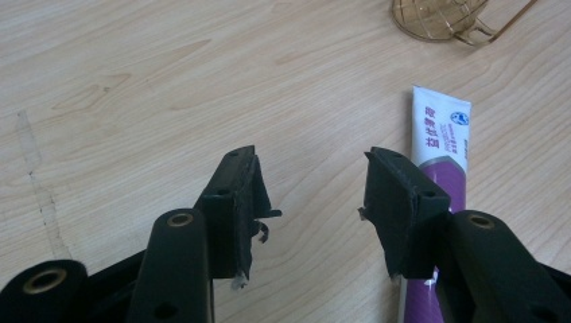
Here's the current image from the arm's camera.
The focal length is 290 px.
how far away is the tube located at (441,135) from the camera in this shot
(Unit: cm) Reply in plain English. That's 19.3 centimeters.
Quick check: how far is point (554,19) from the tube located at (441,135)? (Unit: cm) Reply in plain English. About 19.2 centimeters.
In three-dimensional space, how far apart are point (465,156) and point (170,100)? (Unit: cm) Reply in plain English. My estimate is 21.2 centimeters.
